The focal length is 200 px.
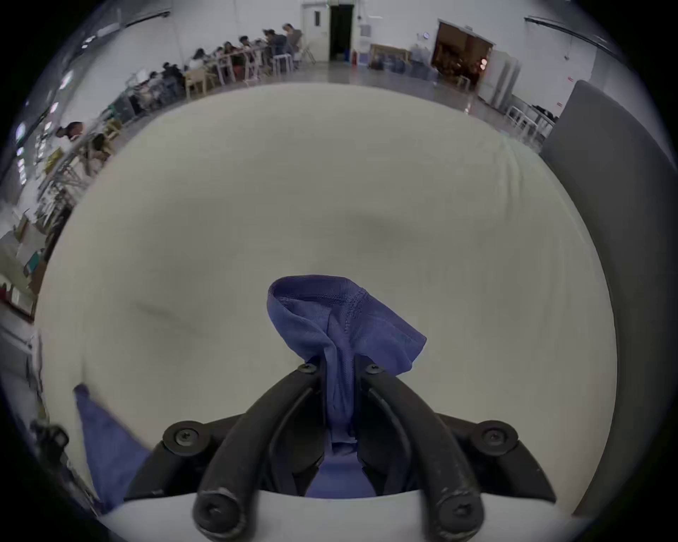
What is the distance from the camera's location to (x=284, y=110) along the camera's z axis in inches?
15.35

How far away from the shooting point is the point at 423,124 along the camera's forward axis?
39.7 centimetres

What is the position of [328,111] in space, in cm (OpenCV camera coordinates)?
(-2.4, -38.8, 38.8)

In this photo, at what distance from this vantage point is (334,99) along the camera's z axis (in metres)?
0.425

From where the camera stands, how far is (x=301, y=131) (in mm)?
352

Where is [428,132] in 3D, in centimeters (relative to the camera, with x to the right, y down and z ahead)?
(22.0, -34.1, 38.4)

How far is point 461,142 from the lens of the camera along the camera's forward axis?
1.258ft

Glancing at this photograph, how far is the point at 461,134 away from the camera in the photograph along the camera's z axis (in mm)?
402

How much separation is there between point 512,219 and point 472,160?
0.167 meters

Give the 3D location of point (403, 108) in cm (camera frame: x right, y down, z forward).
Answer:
(18.3, -46.4, 43.0)

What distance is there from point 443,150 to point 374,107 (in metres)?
0.226

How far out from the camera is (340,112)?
1.271 feet

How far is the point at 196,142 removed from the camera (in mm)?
347

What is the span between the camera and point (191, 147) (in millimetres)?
341
